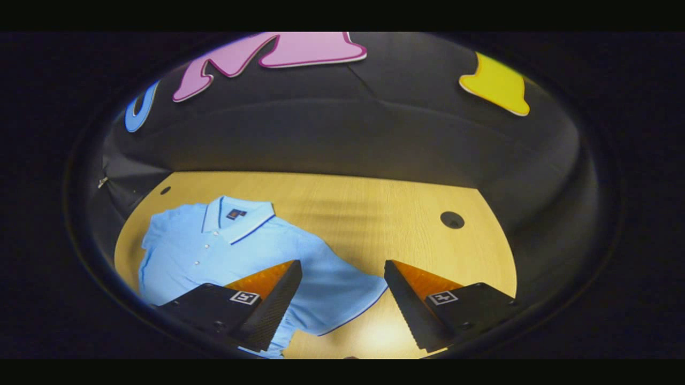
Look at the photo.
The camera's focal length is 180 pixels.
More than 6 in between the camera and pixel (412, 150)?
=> yes
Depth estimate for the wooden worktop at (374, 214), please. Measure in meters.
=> About 0.337 m from the camera.
